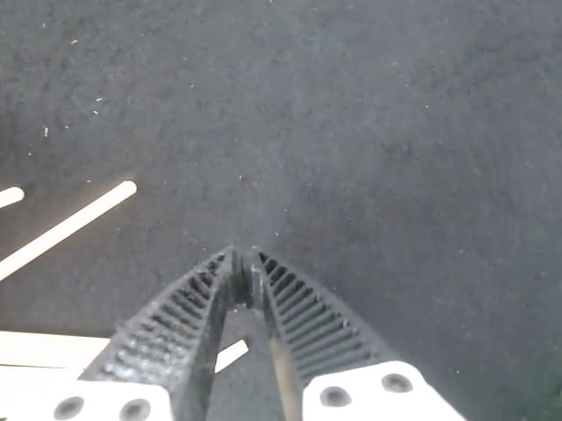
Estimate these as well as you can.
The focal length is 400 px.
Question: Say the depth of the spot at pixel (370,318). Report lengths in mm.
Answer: 150mm

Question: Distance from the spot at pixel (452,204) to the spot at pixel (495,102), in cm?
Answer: 4.6cm

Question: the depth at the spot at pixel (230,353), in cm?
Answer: 14.9cm

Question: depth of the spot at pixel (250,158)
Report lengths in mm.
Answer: 162mm

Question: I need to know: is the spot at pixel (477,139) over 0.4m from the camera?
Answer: No

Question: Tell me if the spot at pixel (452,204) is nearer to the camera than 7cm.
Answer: No

